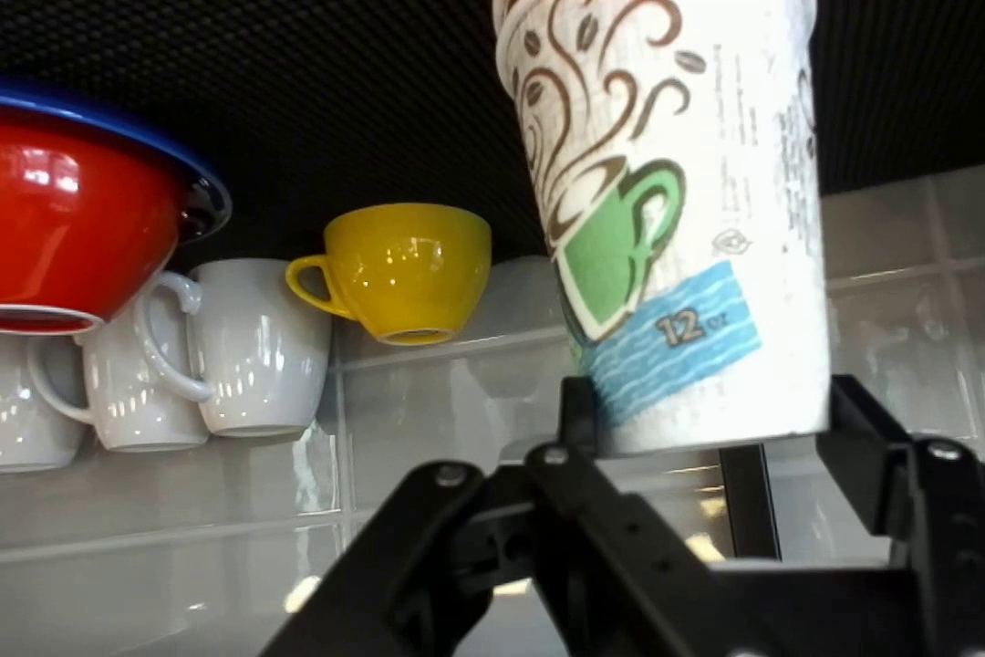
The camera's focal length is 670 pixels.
object width the yellow cup at <410, 269> = 8.9 centimeters
depth at the paper cup at <683, 229> = 14.1 centimeters
nearer of the blue bowl at <99, 114> and the yellow cup at <410, 269> = The blue bowl
Distance (the paper cup at <683, 229>, the yellow cup at <410, 269>) = 23.8 centimeters
